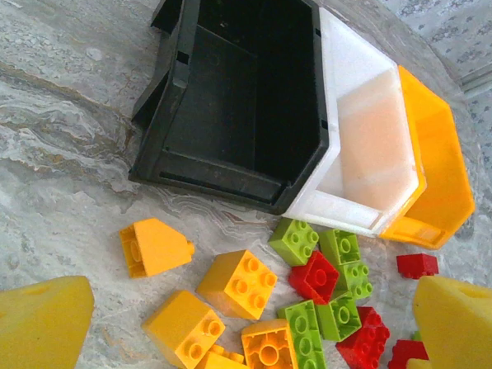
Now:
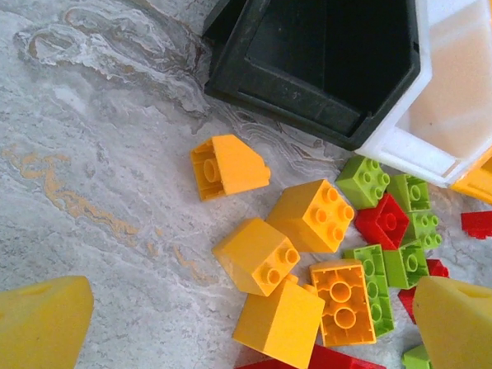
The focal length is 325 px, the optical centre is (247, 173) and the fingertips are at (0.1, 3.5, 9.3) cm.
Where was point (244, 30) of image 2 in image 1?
[158, 127]
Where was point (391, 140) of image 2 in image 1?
[315, 202]
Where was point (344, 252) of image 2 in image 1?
[277, 311]
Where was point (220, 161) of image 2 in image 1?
[141, 245]
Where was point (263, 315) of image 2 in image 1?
out of view
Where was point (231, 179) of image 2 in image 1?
[153, 262]
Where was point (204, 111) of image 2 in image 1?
[134, 189]
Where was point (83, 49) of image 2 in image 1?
[10, 145]
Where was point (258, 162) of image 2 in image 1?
[181, 241]
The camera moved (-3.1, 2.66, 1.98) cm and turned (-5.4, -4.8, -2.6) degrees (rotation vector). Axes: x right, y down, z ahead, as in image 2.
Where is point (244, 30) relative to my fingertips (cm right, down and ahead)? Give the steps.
Match in image 1: (158, 127)
Lens distortion: small
Without the rotation = (158, 127) rotated by (5.4, 4.8, 2.6) degrees = (188, 93)
Disparity in y = 93 - 30 = 63 px
Pixels from centre = 93 - 173 = -80 px
Depth = (focal length * move down - pixels from centre * move ahead) / disparity = (325 * 2.66 - (-80) * 1.98) / 63 = (864.5 - (-158.4)) / 63 = 1022.9 / 63 = 16.2 cm
Right of the camera = (x - centre x) * depth / focal length = (244 - 247) * 16.2 / 325 = -0.1 cm
Down from the camera = (y - centre y) * depth / focal length = (30 - 173) * 16.2 / 325 = -7.1 cm
From the fingertips = (right, down, depth) - fingertips = (-0.1, -7.1, 16.2) - (0.1, 3.5, 9.3) = (-0.2, -10.6, 6.9) cm
Is that point where the fingertips would close? no
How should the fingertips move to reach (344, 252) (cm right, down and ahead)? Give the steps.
Match in image 1: (277, 311)
Lens distortion: small
Without the rotation = (277, 311) rotated by (5.4, 4.8, 2.6) degrees = (298, 279)
Disparity in x = 298 - 344 = -46 px
Pixels from centre = 298 - 247 = 51 px
Depth = (focal length * move right - pixels from centre * move ahead) / disparity = (325 * (-3.1) - 51 * 1.98) / (-46) = (-1007.5 - 100.98) / (-46) = -1108.48 / (-46) = 24.1 cm
Right of the camera = (x - centre x) * depth / focal length = (344 - 247) * 24.1 / 325 = 7.2 cm
Down from the camera = (y - centre y) * depth / focal length = (252 - 173) * 24.1 / 325 = 5.9 cm
From the fingertips = (right, down, depth) - fingertips = (7.2, 5.9, 24.1) - (0.1, 3.5, 9.3) = (7.1, 2.4, 14.8) cm
Is that point where the fingertips would close? no
